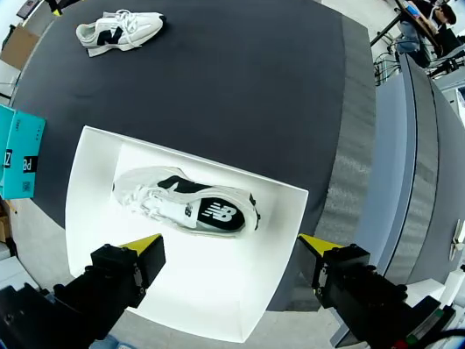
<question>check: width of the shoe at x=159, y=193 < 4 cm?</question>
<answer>No.</answer>
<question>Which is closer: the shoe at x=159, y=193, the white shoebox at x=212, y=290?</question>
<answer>The shoe.</answer>
